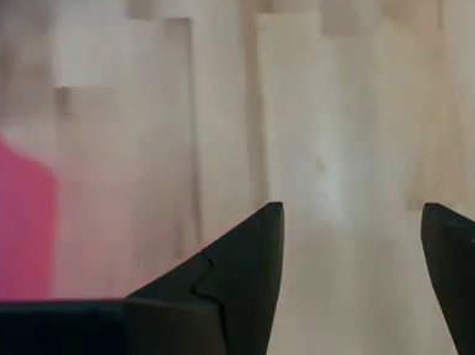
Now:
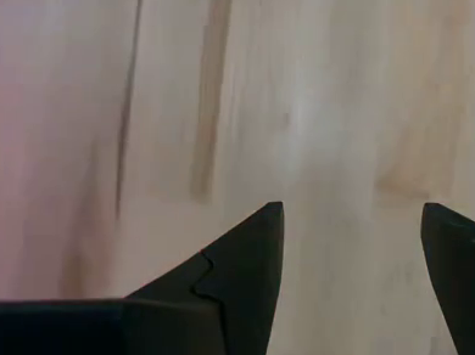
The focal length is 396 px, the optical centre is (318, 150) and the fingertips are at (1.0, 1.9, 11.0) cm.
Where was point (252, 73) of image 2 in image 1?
[288, 133]
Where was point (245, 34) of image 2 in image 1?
[277, 103]
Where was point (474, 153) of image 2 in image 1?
out of view
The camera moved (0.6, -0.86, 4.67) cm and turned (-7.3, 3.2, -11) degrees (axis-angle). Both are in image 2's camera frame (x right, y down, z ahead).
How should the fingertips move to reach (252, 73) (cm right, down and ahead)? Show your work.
Same point in image 1: (288, 133)
Lens distortion: small
With the camera's turn undone = (288, 133) rotated by (7.3, -3.2, 11) degrees = (274, 74)
Disparity in x = 274 - 252 = 22 px
Pixels from centre = 274 - 318 = -44 px
Depth = (focal length * move right - pixels from centre * move ahead) / disparity = (396 * 0.6 - (-44) * 4.67) / 22 = (237.6 - (-205.48)) / 22 = 443.08 / 22 = 20.1 cm
Right of the camera = (x - centre x) * depth / focal length = (252 - 318) * 20.1 / 396 = -3.4 cm
Down from the camera = (y - centre y) * depth / focal length = (73 - 150) * 20.1 / 396 = -3.9 cm
Offset = (right, down, depth) - fingertips = (-3.4, -3.9, 20.1) - (1.0, 1.9, 11.0) = (-4.4, -5.8, 9.1) cm
Between the fingers? no
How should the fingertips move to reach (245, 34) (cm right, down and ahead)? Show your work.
Same point in image 1: (277, 103)
Lens distortion: small
With the camera's turn undone = (277, 103) rotated by (7.3, -3.2, 11) degrees = (268, 41)
Disparity in x = 268 - 245 = 23 px
Pixels from centre = 268 - 318 = -50 px
Depth = (focal length * move right - pixels from centre * move ahead) / disparity = (396 * 0.6 - (-50) * 4.67) / 23 = (237.6 - (-233.5)) / 23 = 471.1 / 23 = 20.5 cm
Right of the camera = (x - centre x) * depth / focal length = (245 - 318) * 20.5 / 396 = -3.8 cm
Down from the camera = (y - centre y) * depth / focal length = (34 - 150) * 20.5 / 396 = -6.0 cm
Offset = (right, down, depth) - fingertips = (-3.8, -6.0, 20.5) - (1.0, 1.9, 11.0) = (-4.8, -7.9, 9.5) cm
Between the fingers? no
